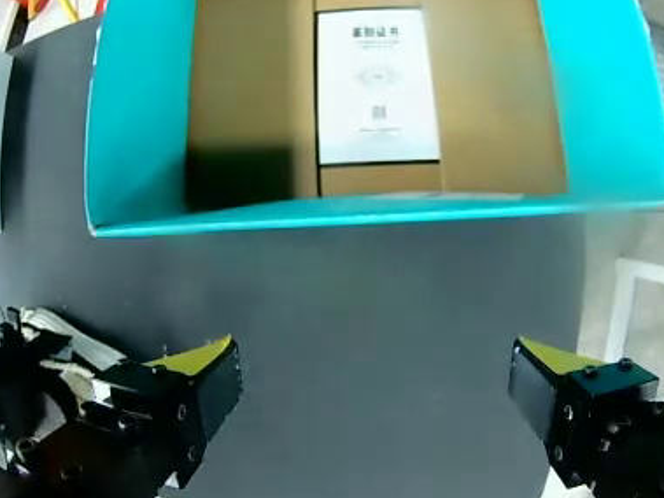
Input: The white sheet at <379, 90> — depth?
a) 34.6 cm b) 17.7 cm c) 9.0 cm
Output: a)
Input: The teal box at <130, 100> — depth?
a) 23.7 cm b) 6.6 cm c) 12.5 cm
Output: a)
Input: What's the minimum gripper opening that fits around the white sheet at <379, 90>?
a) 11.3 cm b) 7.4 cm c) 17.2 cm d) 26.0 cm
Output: a)
